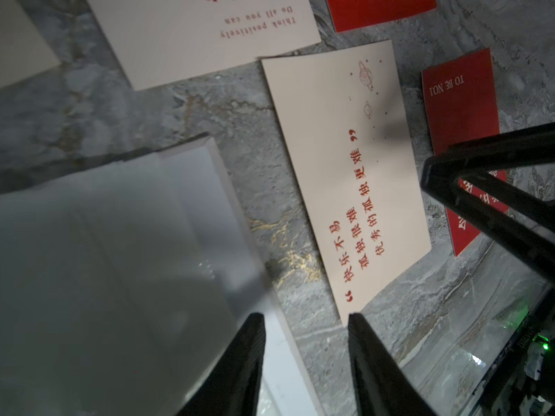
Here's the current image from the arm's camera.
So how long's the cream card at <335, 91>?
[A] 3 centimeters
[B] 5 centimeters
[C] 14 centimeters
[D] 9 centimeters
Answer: C
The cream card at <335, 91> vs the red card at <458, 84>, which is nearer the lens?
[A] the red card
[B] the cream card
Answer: B
